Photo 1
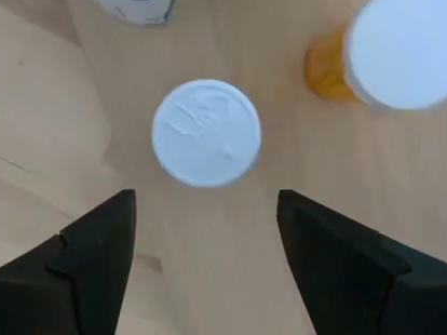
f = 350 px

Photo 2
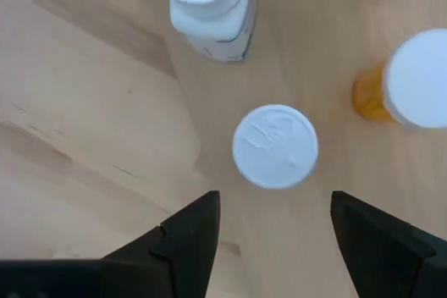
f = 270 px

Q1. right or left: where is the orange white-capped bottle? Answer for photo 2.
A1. right

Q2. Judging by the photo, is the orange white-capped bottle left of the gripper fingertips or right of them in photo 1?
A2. right

